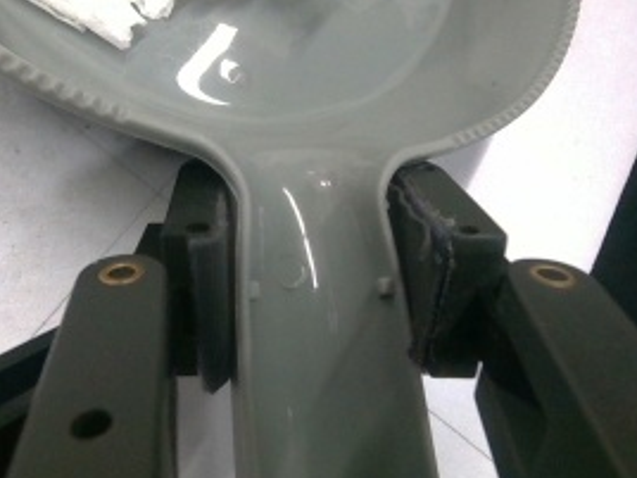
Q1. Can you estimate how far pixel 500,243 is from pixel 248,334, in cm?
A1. about 4.2 cm

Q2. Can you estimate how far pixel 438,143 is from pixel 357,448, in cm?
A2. about 6.3 cm

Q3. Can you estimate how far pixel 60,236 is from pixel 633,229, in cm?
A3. about 28.2 cm

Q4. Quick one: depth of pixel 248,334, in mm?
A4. about 84 mm

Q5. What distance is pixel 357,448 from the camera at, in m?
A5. about 0.078 m

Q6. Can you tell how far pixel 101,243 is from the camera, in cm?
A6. about 10.0 cm

